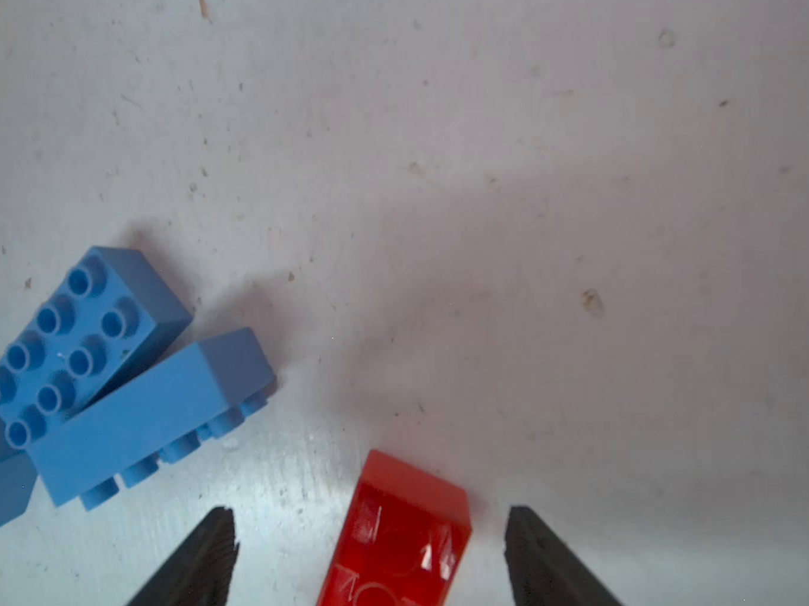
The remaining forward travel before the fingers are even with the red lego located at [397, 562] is 0.5 centimeters.
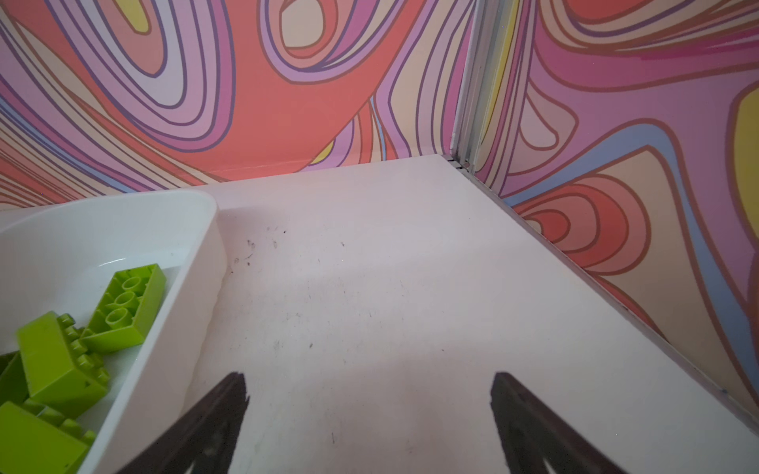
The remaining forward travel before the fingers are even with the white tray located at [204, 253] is 11.2 centimeters.
